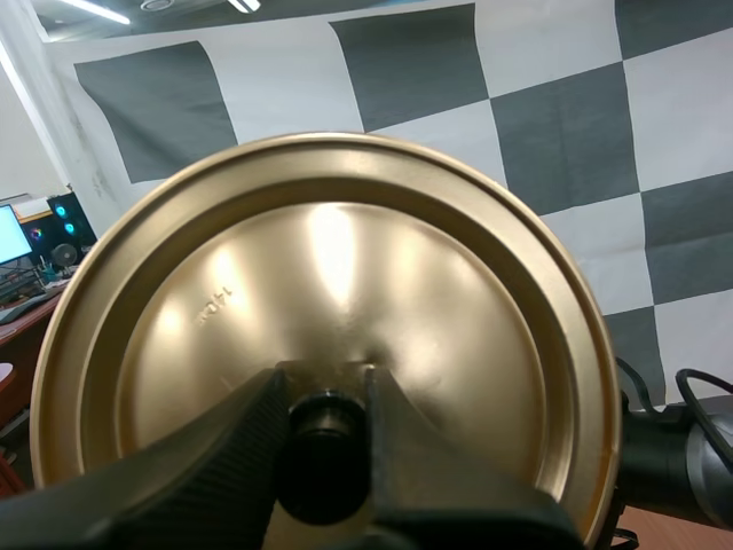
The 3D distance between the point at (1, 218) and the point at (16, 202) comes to 29.3 cm.
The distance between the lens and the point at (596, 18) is 51.0 cm.
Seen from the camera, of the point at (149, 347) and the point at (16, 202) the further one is the point at (16, 202).
